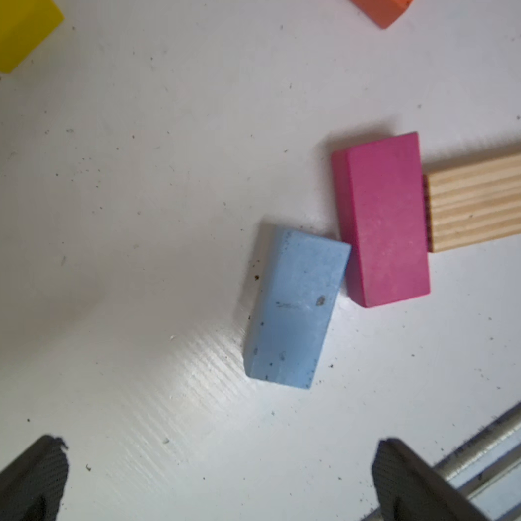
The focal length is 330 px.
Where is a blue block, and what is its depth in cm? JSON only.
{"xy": [307, 258], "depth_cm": 12.9}
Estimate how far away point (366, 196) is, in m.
0.125
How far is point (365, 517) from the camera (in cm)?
17.1
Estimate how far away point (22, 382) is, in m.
0.148
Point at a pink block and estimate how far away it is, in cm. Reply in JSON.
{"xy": [376, 170], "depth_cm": 12.3}
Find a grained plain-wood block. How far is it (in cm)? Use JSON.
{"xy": [495, 199], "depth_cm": 12.8}
